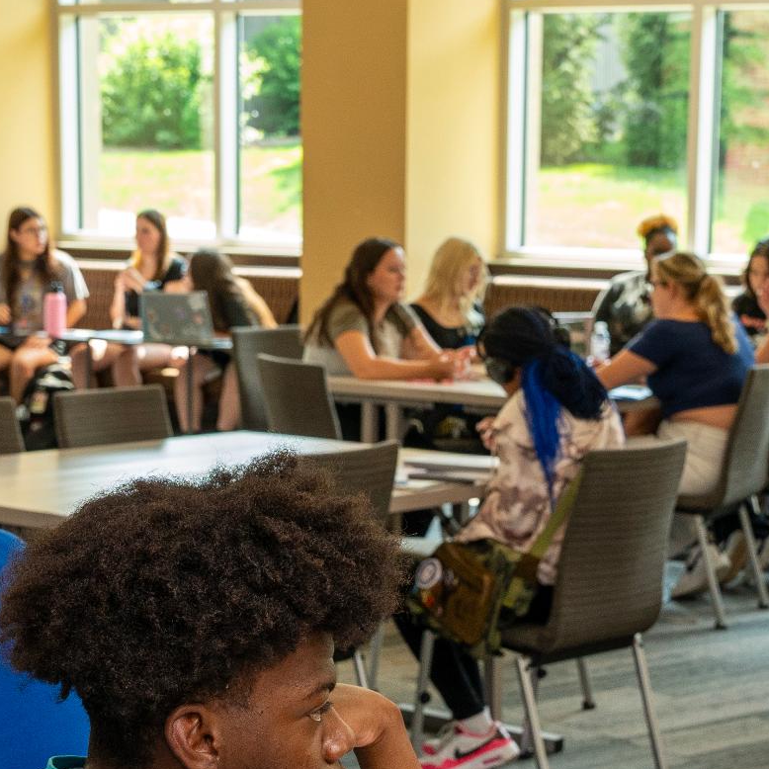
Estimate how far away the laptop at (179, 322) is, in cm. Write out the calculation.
Opposite edges: (140, 319), (211, 319)
Actual size ≈ 32.8 cm
Apparent size = 211 − 140 = 71 px
Focal length ≈ 1970 px
Distance = focal length × actual size ÷ apparent size = 1970 × 32.8 ÷ 71 = 910.1 cm
